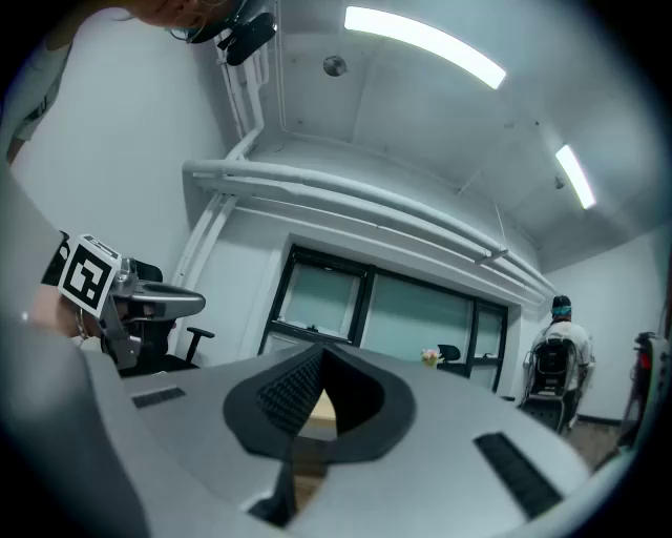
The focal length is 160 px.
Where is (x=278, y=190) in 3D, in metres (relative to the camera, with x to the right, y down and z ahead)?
(-0.422, -0.631, 1.190)

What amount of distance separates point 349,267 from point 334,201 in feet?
2.441

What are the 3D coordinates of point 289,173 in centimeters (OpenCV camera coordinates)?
(-29.1, -66.6, 101.1)

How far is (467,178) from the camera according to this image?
5.218ft

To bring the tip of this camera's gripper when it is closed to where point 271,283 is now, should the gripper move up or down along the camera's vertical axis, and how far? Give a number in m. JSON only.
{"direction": "down", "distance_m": 0.080}

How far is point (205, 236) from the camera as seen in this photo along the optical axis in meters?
1.245

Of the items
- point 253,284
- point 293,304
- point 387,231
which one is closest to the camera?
point 253,284

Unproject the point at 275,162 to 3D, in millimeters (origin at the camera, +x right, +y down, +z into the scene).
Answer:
(-634, -1223, 1588)

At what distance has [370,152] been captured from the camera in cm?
173.7

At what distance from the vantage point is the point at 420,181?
1.720 metres

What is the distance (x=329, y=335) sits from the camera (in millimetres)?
1539

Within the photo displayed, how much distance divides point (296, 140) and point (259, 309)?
81.94 inches

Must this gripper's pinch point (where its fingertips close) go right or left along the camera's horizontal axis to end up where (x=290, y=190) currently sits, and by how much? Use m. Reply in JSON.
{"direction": "left", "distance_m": 0.316}

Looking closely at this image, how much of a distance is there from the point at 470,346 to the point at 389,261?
1.703 meters

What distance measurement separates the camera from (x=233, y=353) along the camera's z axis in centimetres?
113.8

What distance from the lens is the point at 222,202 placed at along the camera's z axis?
4.259ft

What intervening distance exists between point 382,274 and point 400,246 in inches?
15.35

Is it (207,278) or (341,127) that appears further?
(341,127)

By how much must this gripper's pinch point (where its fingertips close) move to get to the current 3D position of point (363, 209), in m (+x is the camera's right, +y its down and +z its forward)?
(0.273, -0.518, 1.103)

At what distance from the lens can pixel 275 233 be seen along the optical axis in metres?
1.453

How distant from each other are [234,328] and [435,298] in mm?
2231

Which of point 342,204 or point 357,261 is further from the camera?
point 357,261

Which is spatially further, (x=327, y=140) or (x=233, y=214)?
(x=327, y=140)

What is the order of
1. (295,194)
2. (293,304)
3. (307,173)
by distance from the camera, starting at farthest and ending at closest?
1. (293,304)
2. (295,194)
3. (307,173)

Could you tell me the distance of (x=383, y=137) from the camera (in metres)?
1.553

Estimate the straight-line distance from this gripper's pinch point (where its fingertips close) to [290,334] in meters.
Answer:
1.555

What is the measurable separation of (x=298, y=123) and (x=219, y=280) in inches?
81.72
